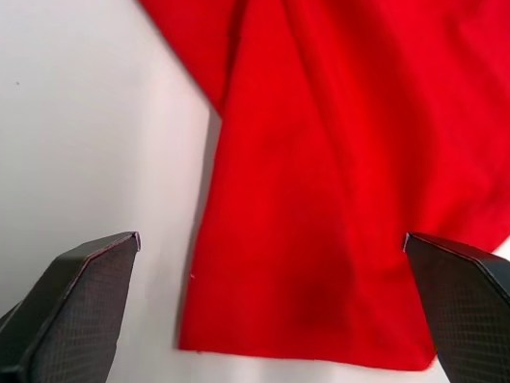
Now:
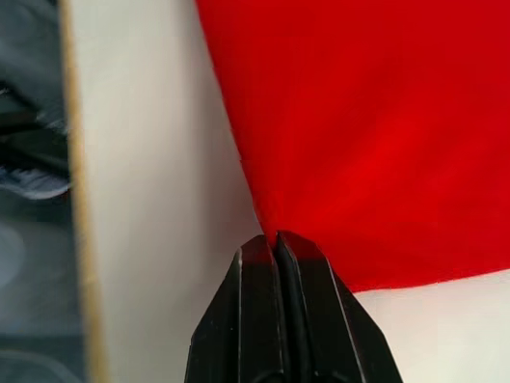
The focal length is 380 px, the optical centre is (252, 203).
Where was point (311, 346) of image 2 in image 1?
on the gripper
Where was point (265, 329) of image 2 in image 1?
on the gripper
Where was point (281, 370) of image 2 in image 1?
on the gripper
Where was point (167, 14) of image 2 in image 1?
out of view
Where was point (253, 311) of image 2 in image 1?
on the gripper
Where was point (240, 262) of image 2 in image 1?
on the gripper
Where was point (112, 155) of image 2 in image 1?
out of view
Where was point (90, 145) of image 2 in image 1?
out of view
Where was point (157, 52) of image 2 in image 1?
out of view
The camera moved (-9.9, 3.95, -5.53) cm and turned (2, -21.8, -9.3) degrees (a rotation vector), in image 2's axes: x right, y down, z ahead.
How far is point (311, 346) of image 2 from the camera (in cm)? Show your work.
Match in image 1: it moves with the camera, so can't triangulate
Depth ≈ 5.8 cm
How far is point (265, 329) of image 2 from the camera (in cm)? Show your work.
Match in image 1: it moves with the camera, so can't triangulate
Depth ≈ 6.1 cm
